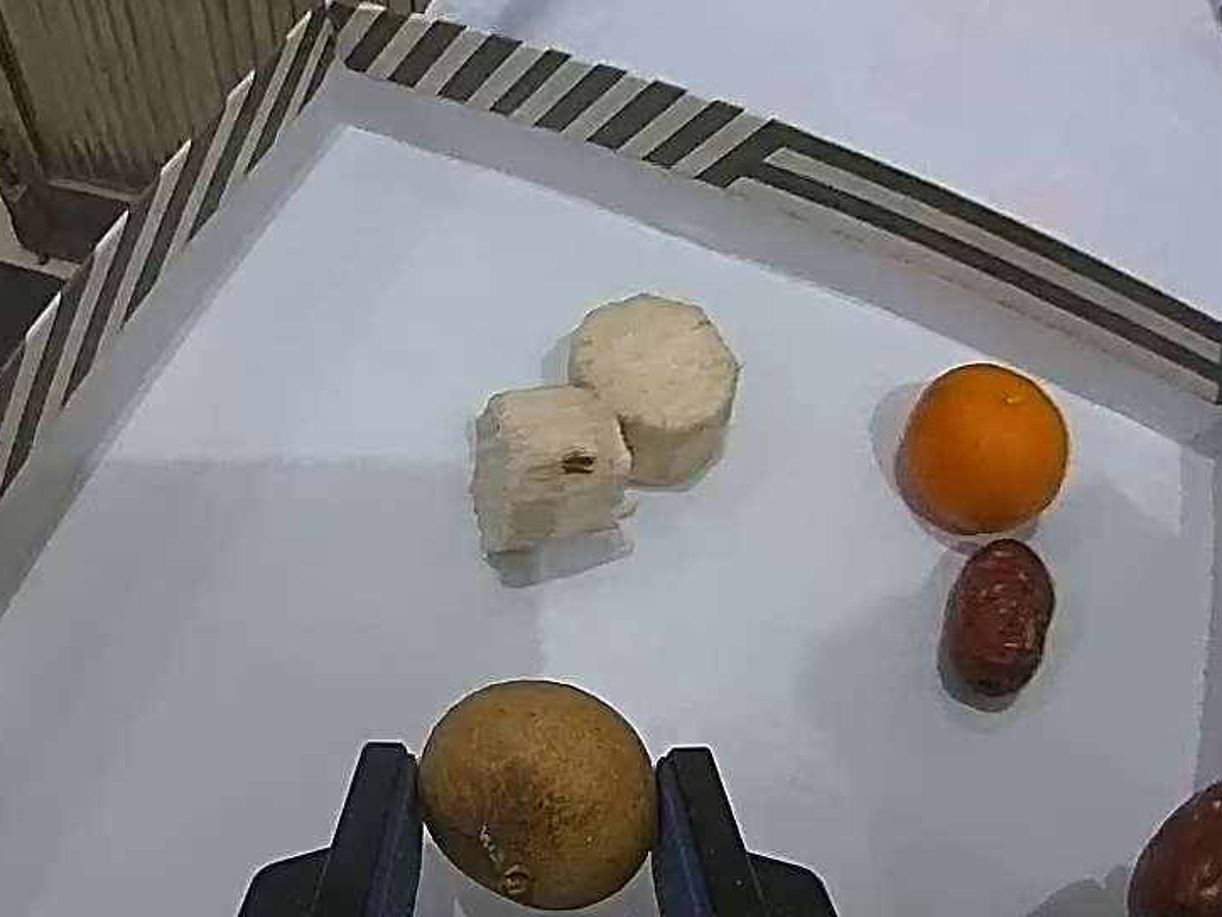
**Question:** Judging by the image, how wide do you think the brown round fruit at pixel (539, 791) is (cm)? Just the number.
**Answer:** 2.6

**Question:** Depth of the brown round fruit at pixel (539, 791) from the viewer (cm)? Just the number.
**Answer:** 10.7

